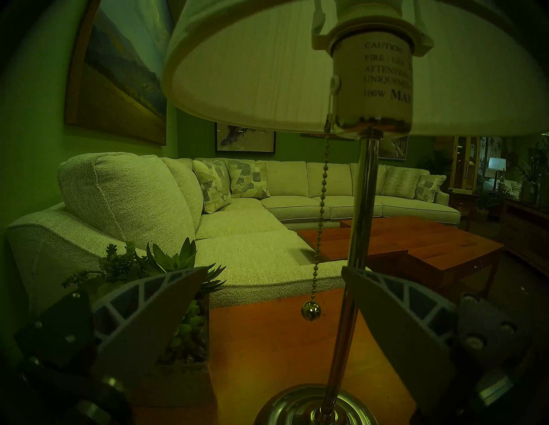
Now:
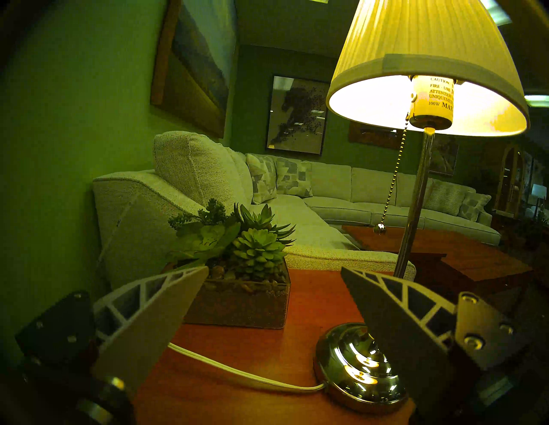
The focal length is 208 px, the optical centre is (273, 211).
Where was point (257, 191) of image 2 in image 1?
[209, 199]
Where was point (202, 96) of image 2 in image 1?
[131, 104]
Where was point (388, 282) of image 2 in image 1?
on the gripper
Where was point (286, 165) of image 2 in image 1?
[239, 167]
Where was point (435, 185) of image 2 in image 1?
[389, 171]
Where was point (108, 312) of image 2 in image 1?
on the gripper
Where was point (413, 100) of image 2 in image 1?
[335, 91]
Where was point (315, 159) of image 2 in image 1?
[269, 157]
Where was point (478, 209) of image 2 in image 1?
[434, 189]
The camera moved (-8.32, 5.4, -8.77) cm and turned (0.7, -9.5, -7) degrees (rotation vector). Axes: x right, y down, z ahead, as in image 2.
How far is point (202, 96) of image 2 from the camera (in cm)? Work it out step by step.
In image 1: (131, 104)
Lens distortion: too large to triangulate
Estimated depth ≈ 122.3 cm
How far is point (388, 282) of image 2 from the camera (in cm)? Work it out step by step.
In image 1: it moves with the camera, so can't triangulate
Estimated depth ≈ 8.4 cm
